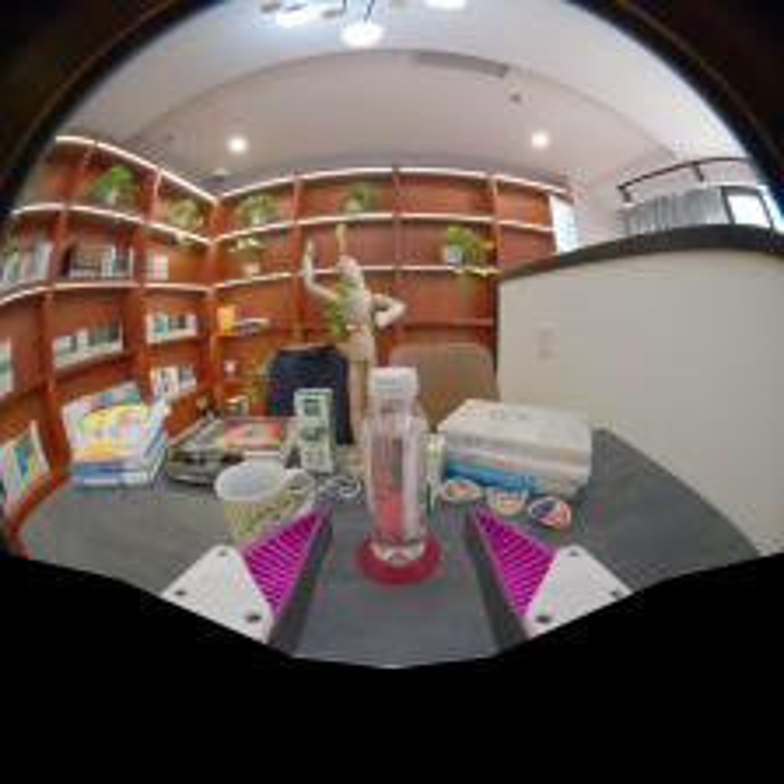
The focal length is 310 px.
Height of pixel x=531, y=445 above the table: 6.8 cm.
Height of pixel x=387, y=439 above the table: 14.9 cm.
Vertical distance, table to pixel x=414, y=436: 14.9 cm.
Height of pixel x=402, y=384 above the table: 18.9 cm.
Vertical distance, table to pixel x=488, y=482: 0.0 cm.
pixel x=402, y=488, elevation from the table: 10.4 cm.
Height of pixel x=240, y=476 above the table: 8.4 cm.
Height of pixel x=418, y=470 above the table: 11.8 cm.
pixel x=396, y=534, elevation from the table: 5.2 cm.
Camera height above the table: 24.5 cm.
